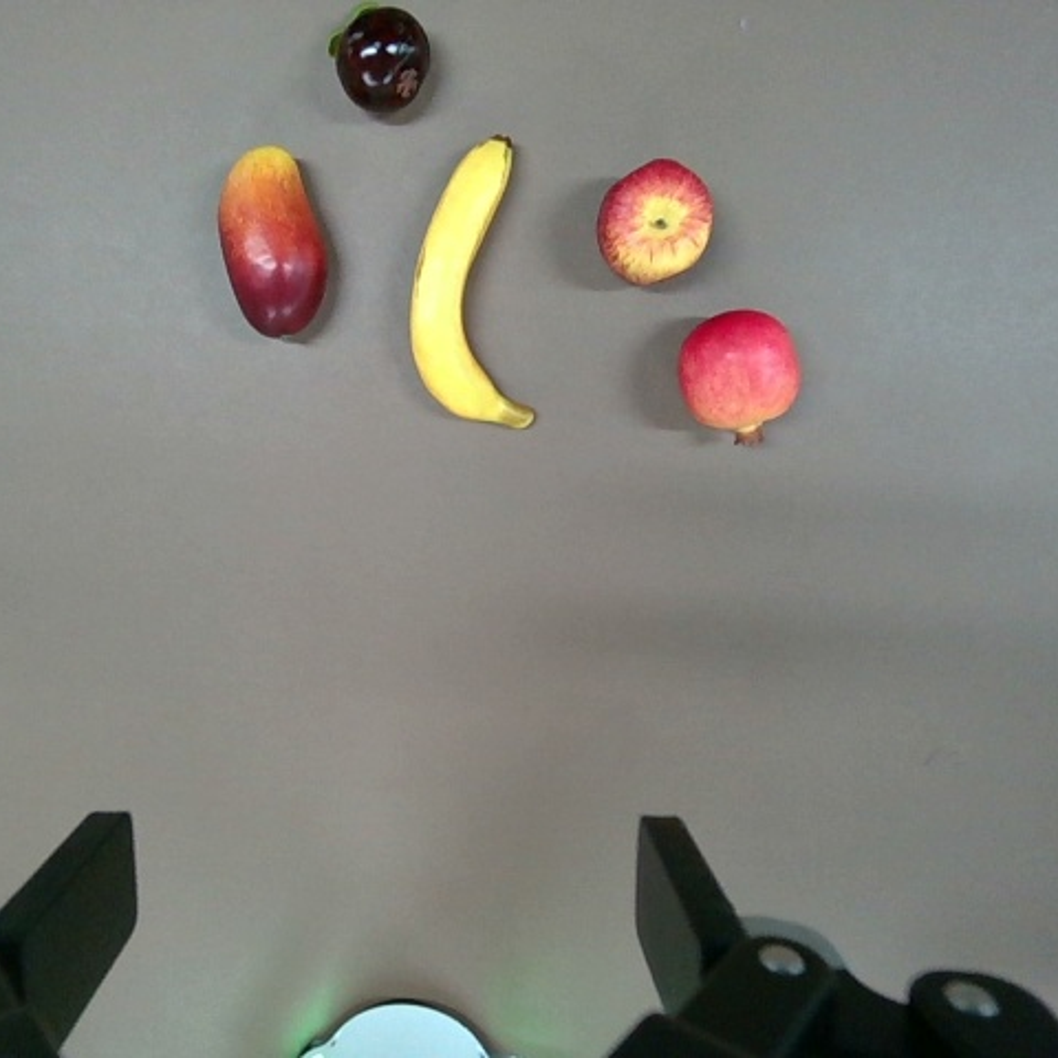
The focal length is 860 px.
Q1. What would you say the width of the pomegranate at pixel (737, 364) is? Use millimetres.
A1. About 79 millimetres.

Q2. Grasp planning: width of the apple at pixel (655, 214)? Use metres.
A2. About 0.073 metres.

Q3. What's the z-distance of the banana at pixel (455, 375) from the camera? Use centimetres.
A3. About 58.0 centimetres.

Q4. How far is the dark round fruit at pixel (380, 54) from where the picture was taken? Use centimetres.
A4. About 52.8 centimetres.

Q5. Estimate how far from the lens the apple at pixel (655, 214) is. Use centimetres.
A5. About 52.3 centimetres.

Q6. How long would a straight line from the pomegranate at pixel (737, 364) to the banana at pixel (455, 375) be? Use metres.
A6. About 0.182 metres.

